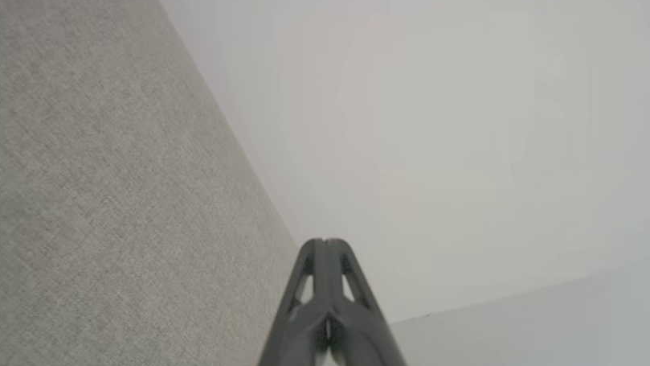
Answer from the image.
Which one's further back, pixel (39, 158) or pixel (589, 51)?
Pixel (589, 51).
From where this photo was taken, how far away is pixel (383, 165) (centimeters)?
66.6cm.
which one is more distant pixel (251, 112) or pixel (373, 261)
Pixel (373, 261).
